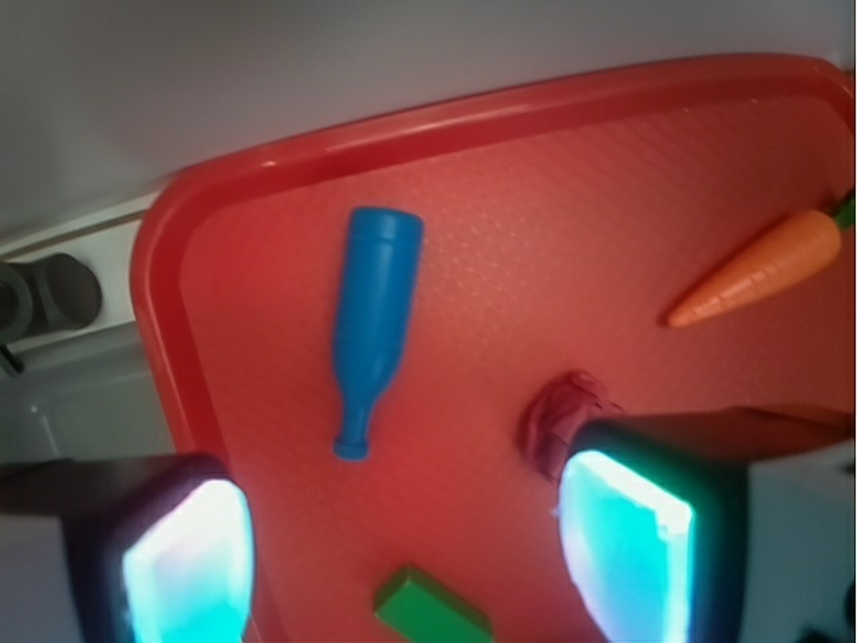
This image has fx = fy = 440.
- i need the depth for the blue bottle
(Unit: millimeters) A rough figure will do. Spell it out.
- One hundred eighty-five millimetres.
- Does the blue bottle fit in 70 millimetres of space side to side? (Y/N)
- Y.
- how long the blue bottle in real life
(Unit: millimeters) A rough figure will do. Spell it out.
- One hundred fourteen millimetres.
